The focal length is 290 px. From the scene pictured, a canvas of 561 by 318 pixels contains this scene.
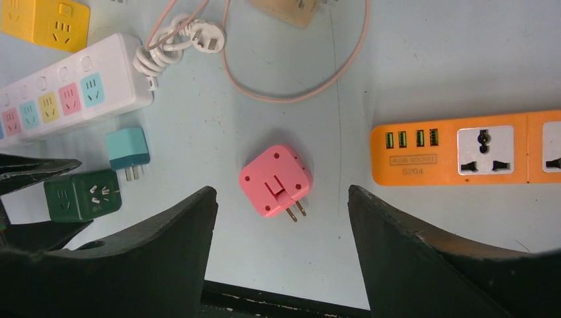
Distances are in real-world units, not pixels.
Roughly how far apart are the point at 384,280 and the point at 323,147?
0.180 metres

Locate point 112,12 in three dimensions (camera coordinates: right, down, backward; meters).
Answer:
(-0.206, -0.178, -0.341)

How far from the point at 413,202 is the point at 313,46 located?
0.167 metres

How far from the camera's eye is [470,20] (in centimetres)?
21.8

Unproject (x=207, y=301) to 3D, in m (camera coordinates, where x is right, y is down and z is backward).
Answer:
(-0.092, 0.172, -0.345)

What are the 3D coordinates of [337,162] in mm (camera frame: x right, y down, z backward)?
(51, 2, -268)

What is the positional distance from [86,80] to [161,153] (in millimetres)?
119

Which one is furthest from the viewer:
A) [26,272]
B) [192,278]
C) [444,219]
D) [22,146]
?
[22,146]

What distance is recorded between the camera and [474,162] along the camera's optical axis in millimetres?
202

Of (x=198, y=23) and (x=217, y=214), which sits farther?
(x=217, y=214)

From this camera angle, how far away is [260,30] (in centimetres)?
27.9

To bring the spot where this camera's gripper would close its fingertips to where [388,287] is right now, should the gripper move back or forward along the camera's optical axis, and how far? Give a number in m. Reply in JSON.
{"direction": "back", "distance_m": 0.054}

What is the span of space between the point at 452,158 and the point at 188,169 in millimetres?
265

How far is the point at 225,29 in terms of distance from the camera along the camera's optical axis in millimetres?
292

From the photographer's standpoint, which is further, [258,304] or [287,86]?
[258,304]

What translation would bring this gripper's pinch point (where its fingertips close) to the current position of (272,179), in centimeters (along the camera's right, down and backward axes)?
(-0.9, 0.1, -12.7)

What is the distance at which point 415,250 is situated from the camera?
0.075m

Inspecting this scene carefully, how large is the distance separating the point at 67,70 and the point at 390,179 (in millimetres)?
384

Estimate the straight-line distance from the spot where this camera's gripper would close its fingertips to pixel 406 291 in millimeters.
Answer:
80

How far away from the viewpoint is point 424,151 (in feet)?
0.695

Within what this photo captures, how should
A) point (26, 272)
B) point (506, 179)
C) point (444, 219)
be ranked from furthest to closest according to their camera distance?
point (444, 219), point (506, 179), point (26, 272)

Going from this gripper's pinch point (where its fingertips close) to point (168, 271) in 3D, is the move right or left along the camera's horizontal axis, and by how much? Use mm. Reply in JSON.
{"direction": "left", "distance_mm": 34}

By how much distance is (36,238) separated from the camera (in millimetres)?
341

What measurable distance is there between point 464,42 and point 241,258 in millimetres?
295

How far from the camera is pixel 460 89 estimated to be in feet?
0.741

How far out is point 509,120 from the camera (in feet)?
0.629

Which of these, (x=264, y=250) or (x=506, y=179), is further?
(x=264, y=250)
